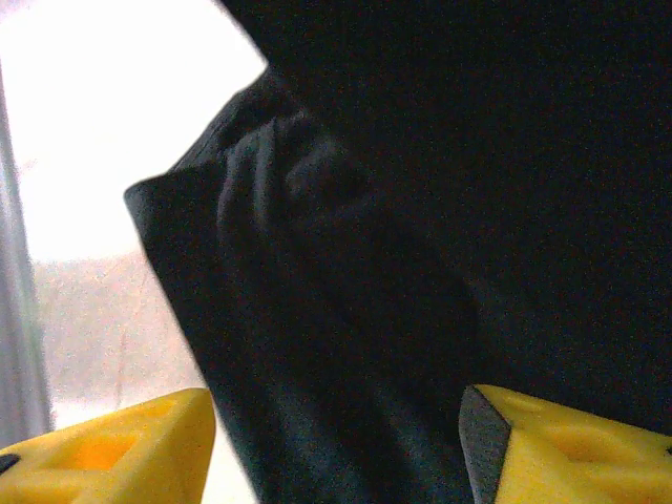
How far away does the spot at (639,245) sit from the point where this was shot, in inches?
5 inches.
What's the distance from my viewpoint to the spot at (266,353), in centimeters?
15 centimeters.
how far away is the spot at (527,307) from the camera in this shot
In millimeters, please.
131 millimeters.
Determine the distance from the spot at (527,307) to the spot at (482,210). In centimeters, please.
4 centimeters.
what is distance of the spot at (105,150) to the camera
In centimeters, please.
23 centimeters.
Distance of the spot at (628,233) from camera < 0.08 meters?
No.
